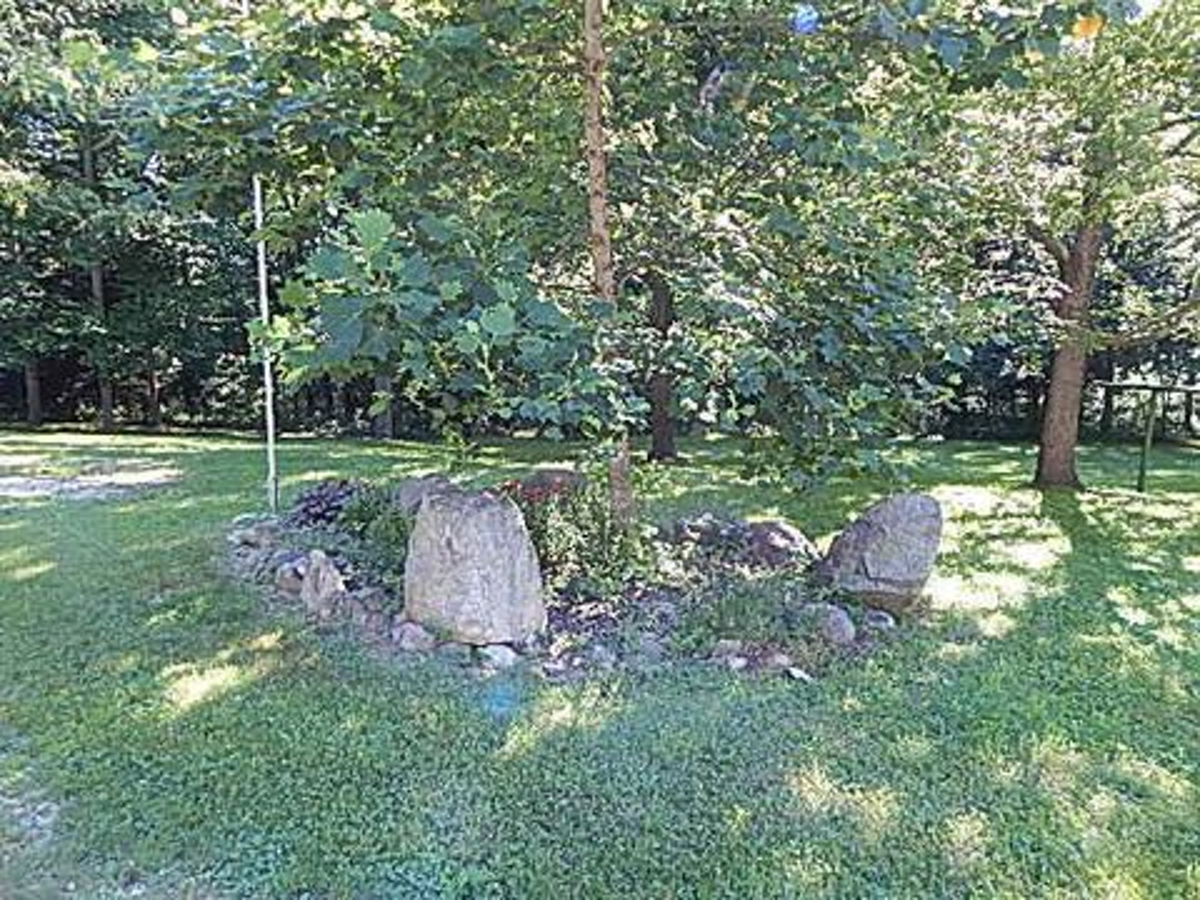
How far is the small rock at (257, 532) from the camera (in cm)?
446.1
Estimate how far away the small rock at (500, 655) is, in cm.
297.8
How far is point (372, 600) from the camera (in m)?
3.40
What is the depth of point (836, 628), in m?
3.23
